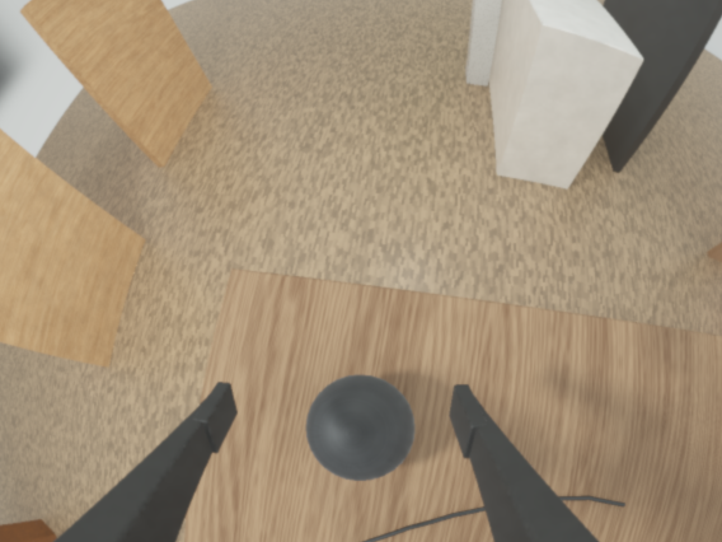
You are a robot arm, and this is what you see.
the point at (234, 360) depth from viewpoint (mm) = 242
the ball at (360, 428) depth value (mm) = 152
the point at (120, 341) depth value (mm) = 1239
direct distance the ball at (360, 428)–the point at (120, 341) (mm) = 1606
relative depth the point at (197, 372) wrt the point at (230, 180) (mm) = -332
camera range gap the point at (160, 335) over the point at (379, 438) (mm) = 1067
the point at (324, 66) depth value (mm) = 1728
